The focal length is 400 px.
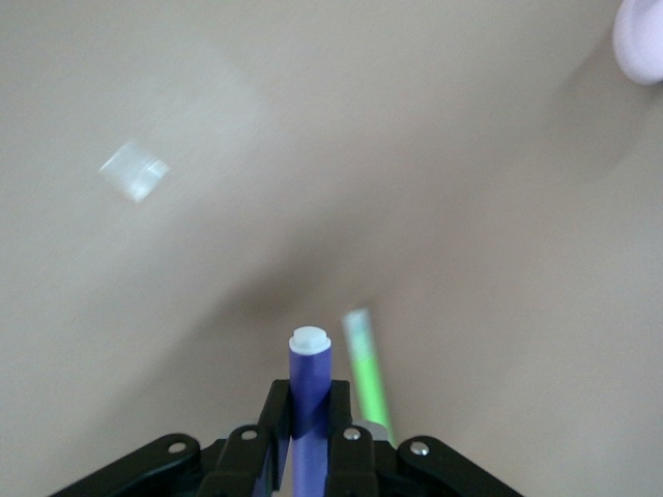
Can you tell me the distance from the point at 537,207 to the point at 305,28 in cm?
23.4

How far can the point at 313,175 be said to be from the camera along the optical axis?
286 mm

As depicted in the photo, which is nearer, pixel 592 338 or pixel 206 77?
pixel 206 77

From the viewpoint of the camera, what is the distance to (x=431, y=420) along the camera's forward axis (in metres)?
0.342

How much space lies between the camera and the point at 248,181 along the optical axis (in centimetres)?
27.5

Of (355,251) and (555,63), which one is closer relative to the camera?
(355,251)

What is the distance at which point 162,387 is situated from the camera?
0.917ft

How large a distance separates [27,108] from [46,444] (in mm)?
216

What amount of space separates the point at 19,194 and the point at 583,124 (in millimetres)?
423

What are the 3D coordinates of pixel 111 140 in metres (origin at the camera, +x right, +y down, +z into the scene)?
(-0.140, -0.071, 0.250)

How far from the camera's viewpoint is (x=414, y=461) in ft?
0.342

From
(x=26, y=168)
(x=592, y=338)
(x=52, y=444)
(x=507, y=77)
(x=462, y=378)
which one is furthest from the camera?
(x=592, y=338)

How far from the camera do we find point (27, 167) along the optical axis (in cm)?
24.1

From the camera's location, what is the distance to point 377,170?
298 millimetres

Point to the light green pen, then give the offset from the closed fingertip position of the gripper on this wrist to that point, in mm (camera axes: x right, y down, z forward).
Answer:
(365, 374), offset (34, 31, 145)

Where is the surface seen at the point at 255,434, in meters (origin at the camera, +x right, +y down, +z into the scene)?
(-0.023, 0.054, 0.118)

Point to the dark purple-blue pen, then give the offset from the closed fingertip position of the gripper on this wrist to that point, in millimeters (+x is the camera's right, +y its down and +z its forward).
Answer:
(310,378), offset (2, -17, -21)

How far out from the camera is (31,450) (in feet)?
0.864

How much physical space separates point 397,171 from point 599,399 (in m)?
0.307
